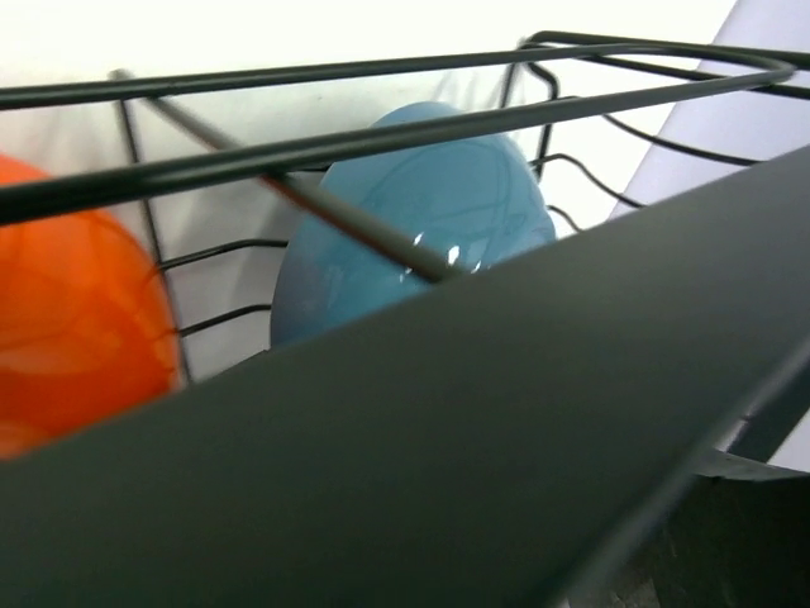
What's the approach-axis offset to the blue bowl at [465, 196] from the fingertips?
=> I'd say 22 millimetres.
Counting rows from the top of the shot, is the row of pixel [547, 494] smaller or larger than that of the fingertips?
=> The row number is larger for pixel [547, 494].
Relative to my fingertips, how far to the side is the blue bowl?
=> 18 millimetres right.
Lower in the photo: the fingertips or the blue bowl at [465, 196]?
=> In the photo, the fingertips appear lower than the blue bowl at [465, 196].
